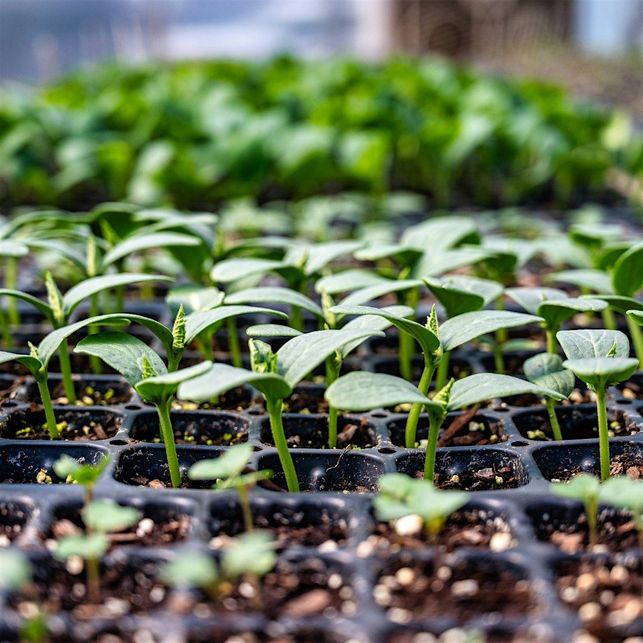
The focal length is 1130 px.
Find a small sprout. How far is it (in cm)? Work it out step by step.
Pixel: (417, 501)
Edges: (378, 493), (460, 508)
Apparent size = sqrt((460 - 378)^2 + (508 - 493)^2) = 83 px
Real size ≈ 2.3 cm
Distance = focal length * real size / apparent size = 1130 * 2.3 / 83 = 31.3 cm
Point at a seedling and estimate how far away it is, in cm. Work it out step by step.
Pixel: (437, 408)
Edges: (327, 398), (562, 396)
Apparent size = sqrt((562 - 327)^2 + (398 - 396)^2) = 235 px
Real size ≈ 6.9 cm
Distance = focal length * real size / apparent size = 1130 * 6.9 / 235 = 33.2 cm
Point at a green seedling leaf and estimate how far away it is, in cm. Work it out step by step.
Pixel: (492, 390)
Edges: (451, 391), (565, 396)
Apparent size = sqrt((565 - 451)^2 + (396 - 391)^2) = 114 px
Real size ≈ 3.4 cm
Distance = focal length * real size / apparent size = 1130 * 3.4 / 114 = 33.7 cm
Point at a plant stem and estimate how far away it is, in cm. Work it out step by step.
Pixel: (602, 431)
Edges: (600, 383), (606, 479)
Apparent size = sqrt((606 - 600)^2 + (479 - 383)^2) = 96 px
Real size ≈ 3.1 cm
Distance = focal length * real size / apparent size = 1130 * 3.1 / 96 = 36.5 cm
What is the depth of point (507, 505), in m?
0.34
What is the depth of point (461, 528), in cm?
33.8
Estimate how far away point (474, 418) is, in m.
0.43
